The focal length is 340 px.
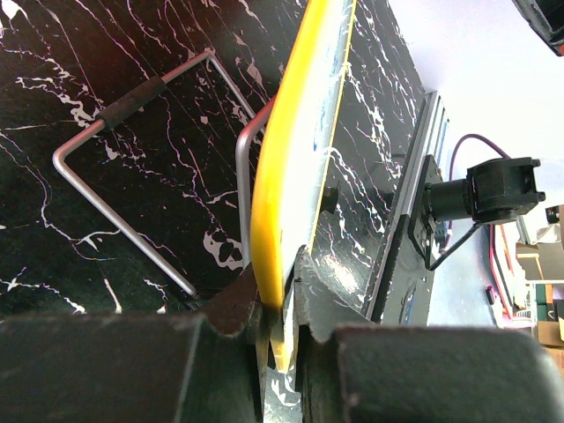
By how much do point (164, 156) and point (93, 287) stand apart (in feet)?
0.297

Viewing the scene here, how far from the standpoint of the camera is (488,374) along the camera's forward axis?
0.102ft

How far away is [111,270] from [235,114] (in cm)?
15.3

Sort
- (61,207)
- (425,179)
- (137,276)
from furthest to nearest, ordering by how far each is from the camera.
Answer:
1. (425,179)
2. (137,276)
3. (61,207)

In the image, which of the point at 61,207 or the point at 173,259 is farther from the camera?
the point at 173,259

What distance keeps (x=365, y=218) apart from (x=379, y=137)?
0.446ft

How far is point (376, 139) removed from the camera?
47.0 cm

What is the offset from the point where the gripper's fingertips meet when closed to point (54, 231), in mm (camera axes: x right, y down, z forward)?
(-112, -11, 21)

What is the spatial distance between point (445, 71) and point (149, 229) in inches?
27.24

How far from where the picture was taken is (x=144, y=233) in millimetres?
205

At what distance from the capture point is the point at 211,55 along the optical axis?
0.265m

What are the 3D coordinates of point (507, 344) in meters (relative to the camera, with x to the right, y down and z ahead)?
(0.022, 0.013, 0.033)

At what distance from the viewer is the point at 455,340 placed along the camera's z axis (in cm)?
3.3

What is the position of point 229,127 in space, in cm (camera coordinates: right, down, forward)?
(-4.2, -6.8, 26.9)

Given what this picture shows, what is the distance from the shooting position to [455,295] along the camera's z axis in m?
0.620

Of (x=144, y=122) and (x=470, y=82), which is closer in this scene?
(x=144, y=122)

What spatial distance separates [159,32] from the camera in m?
0.234

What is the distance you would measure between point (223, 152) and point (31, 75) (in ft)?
0.404

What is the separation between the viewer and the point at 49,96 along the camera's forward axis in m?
0.177

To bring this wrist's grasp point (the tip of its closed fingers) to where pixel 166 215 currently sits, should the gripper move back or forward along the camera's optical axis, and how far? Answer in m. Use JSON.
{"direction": "forward", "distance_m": 0.068}

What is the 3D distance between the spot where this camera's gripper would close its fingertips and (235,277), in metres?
0.111

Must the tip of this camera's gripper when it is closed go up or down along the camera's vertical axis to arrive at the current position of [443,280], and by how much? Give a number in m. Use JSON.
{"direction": "down", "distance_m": 0.093}

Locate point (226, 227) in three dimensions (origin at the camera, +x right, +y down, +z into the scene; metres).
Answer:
(-0.042, 0.010, 0.253)

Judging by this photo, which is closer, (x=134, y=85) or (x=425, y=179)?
(x=134, y=85)

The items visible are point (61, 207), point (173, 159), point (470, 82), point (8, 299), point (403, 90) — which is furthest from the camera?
point (470, 82)

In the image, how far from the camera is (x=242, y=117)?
11.09 inches

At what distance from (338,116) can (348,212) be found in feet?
0.372
